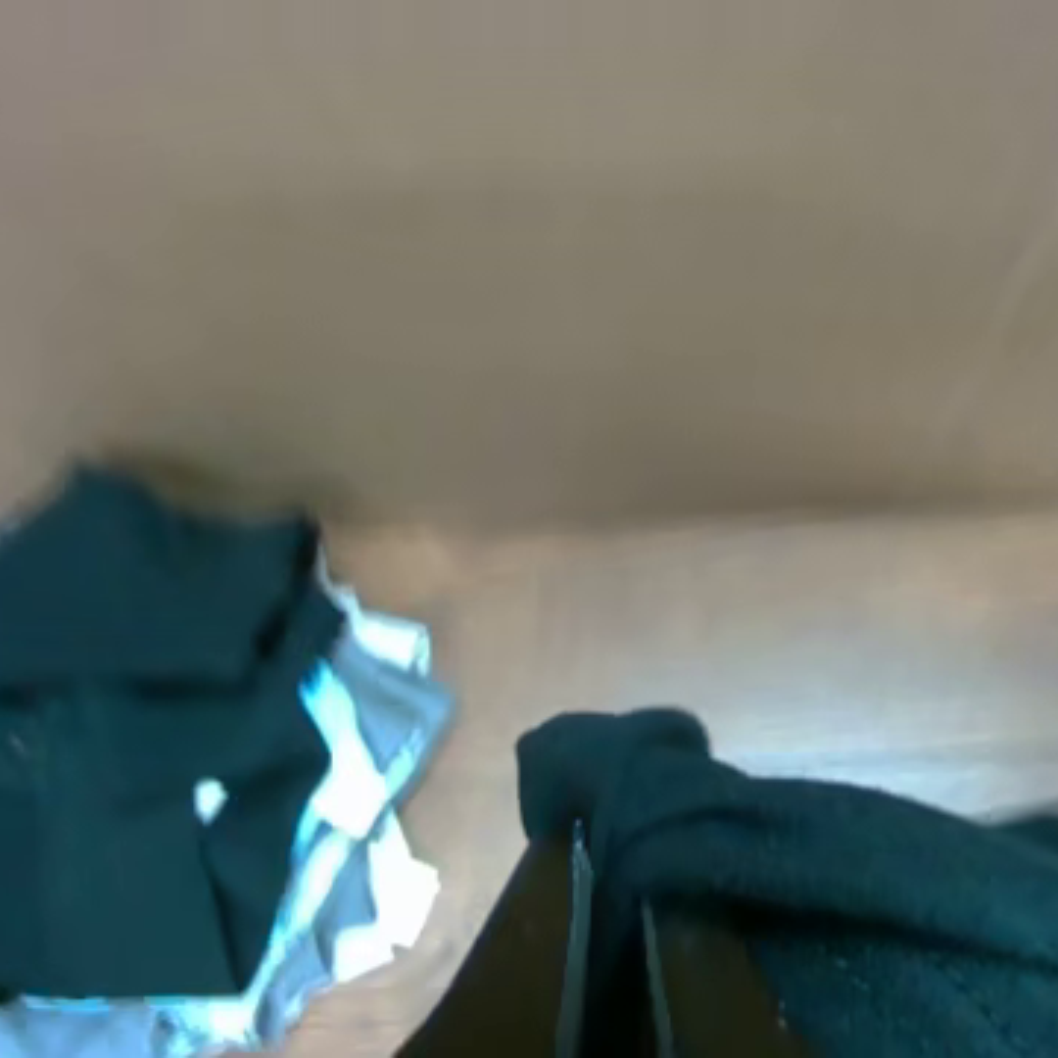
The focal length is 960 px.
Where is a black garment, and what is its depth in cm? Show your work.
Pixel: (80, 689)
Endpoints: (8, 997), (157, 501)
Span in pixels = √((157 - 8)² + (997 - 501)²) = 518 px
True span ≈ 21.0 cm
Depth = focal length · true span / span in pixels = 960 · 21.0 / 518 = 38.9 cm
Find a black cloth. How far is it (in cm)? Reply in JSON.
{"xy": [983, 974], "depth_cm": 9.9}
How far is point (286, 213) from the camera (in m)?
0.374
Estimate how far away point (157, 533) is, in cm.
42.4
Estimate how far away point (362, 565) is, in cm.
61.5
